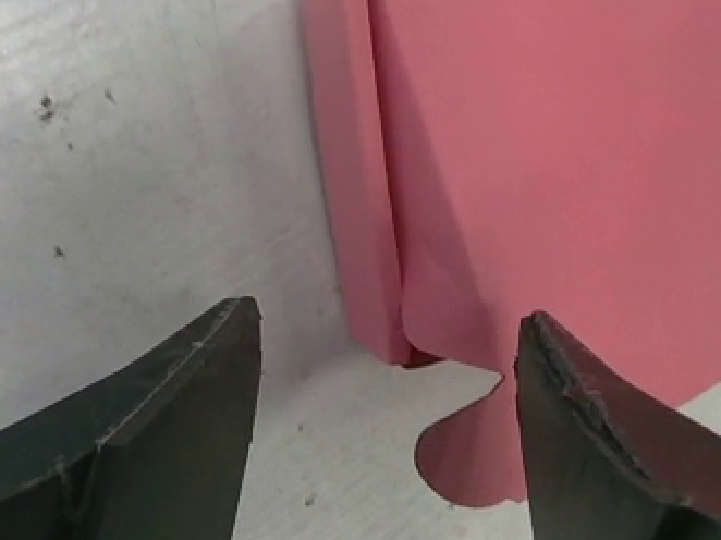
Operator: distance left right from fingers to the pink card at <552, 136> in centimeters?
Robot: 3.3 centimetres right
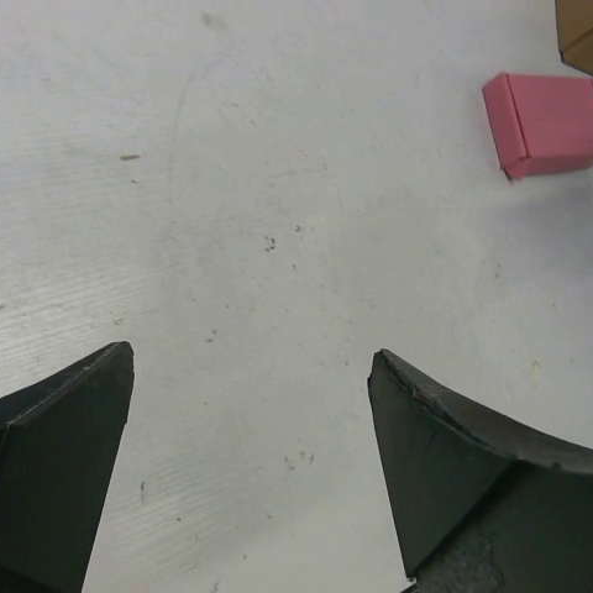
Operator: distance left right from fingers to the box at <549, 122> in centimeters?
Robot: 25.6 centimetres right
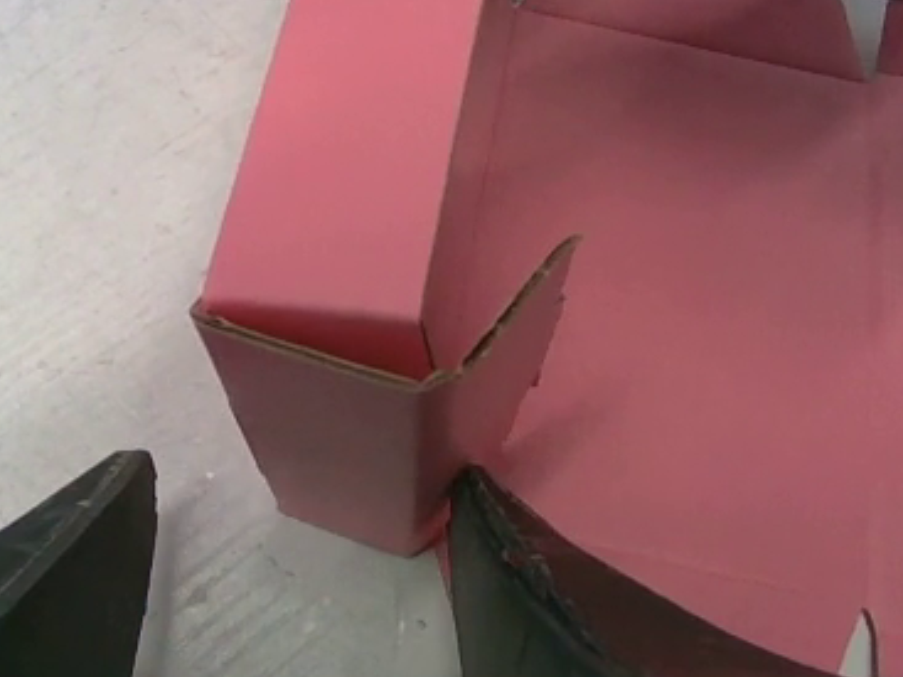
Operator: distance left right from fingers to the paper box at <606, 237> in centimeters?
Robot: 5.9 centimetres right
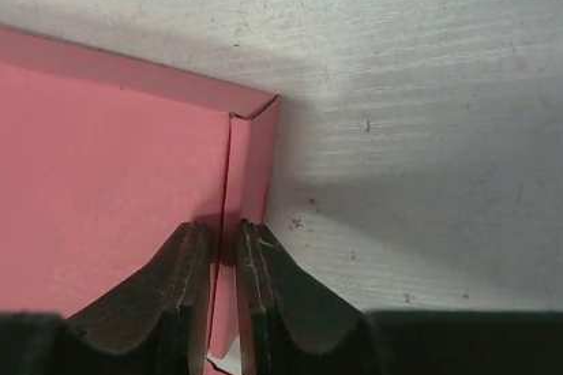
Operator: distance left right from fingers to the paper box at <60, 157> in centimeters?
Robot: 4.6 centimetres left
